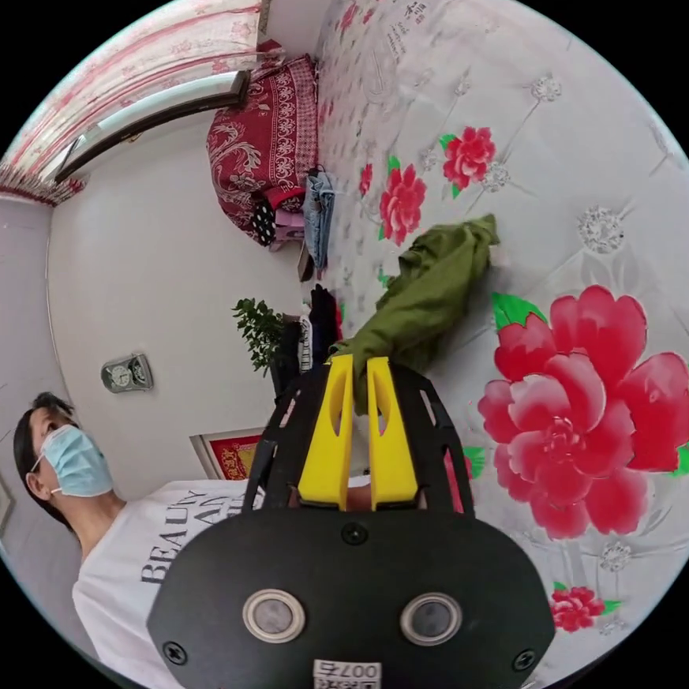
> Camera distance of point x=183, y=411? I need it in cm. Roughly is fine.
~201 centimeters
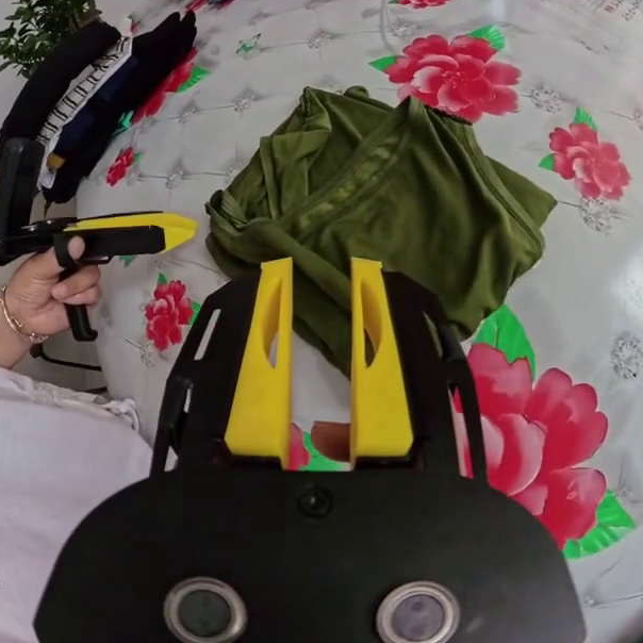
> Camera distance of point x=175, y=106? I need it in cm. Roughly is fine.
~50 centimeters
